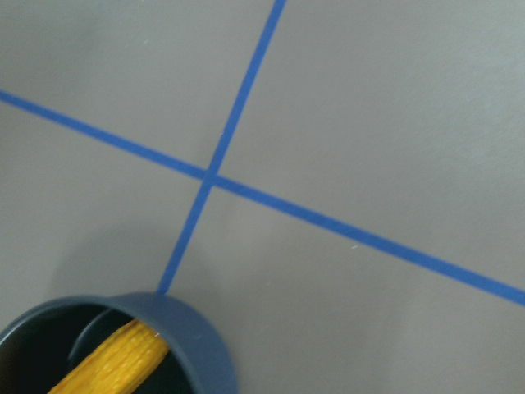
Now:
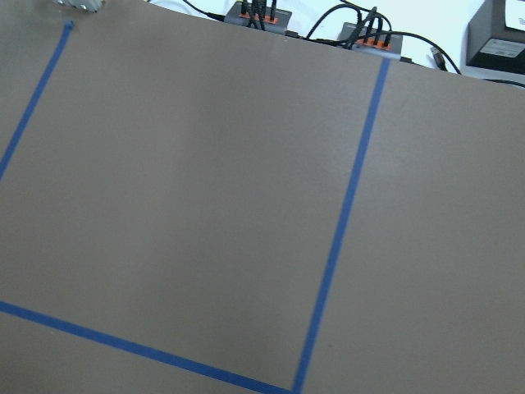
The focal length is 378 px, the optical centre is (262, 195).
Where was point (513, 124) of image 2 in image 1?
out of view
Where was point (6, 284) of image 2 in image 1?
[279, 173]
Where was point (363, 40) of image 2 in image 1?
out of view
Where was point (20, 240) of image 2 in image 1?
[294, 119]
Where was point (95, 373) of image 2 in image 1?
[407, 299]
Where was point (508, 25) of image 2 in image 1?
out of view
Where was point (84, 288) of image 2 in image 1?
[387, 187]
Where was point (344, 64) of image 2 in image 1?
out of view
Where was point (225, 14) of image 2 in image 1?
out of view
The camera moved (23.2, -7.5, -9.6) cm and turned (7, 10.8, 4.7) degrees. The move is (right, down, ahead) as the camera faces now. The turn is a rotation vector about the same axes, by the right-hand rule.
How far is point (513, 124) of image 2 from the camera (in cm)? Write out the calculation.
In image 1: out of view, so can't triangulate
Depth ≈ 44.0 cm
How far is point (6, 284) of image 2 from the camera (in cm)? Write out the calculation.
In image 1: (279, 173)
Lens distortion: small
With the camera's turn undone = (279, 173) rotated by (-7, -10.8, -4.7) degrees = (207, 221)
Parallax in x = 207 − 6 = 201 px
Pixels from centre = 207 − 262 = -55 px
Depth = (focal length × move right − pixels from centre × move ahead) / parallax = (378 × 23.2 − (-55) × (-9.6)) / 201 = (8769.6 − 528) / 201 = 8241.6 / 201 = 41.0 cm
